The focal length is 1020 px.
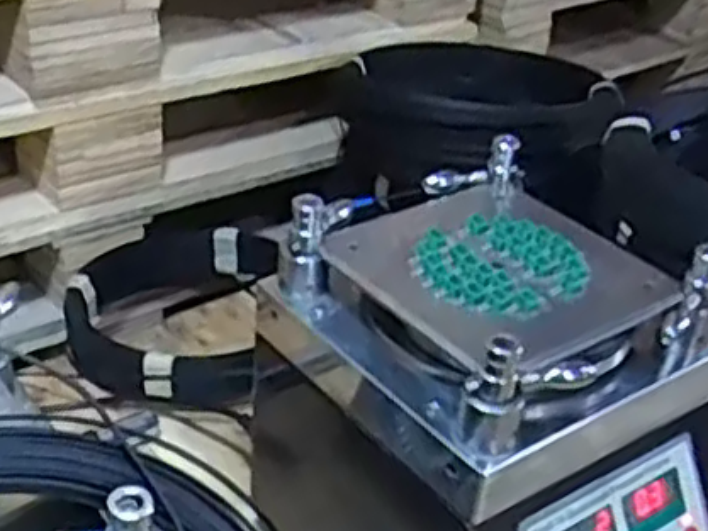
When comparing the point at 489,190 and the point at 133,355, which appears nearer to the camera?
the point at 489,190

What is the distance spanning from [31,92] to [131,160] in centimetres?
12.9

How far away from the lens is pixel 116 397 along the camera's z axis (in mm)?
922

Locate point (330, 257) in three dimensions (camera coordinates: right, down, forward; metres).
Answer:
(-0.015, -0.005, 0.651)

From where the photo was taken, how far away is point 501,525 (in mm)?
584

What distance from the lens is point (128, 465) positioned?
0.432 metres

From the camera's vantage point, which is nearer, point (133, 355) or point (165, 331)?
point (133, 355)

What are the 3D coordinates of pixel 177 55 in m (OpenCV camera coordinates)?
(-0.180, -0.213, 1.049)

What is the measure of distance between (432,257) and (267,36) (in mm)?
544

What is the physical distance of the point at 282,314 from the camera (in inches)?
26.48

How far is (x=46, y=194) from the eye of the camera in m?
1.019

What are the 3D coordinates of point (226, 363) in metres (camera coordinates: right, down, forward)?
(-0.117, 0.090, 0.927)

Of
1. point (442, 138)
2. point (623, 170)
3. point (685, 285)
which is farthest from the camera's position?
point (442, 138)

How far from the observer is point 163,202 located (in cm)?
109.5

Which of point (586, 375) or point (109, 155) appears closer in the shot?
point (586, 375)

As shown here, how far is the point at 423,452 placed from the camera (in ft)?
1.915

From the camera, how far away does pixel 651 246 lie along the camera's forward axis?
79.9 centimetres

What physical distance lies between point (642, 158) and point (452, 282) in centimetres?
27.4

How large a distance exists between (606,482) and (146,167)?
2.032 ft

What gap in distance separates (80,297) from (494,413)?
22.40 inches

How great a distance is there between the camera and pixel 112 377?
0.919 meters

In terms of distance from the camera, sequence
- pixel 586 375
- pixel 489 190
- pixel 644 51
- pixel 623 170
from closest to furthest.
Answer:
pixel 586 375 < pixel 489 190 < pixel 623 170 < pixel 644 51

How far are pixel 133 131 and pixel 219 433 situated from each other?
330 mm
